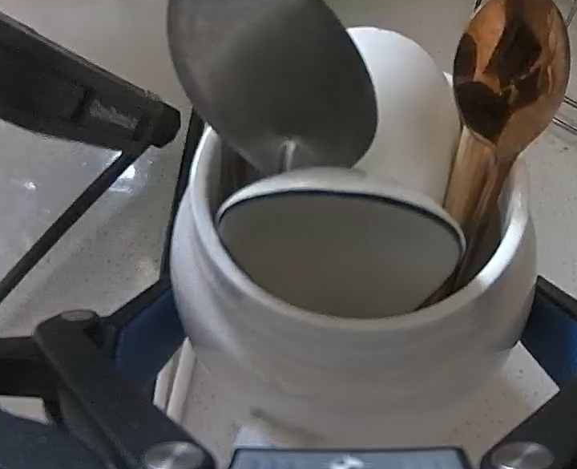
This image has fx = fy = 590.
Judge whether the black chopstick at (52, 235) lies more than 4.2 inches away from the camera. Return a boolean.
true

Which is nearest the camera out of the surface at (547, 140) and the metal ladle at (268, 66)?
the metal ladle at (268, 66)

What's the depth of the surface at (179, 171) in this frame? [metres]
~0.267 metres

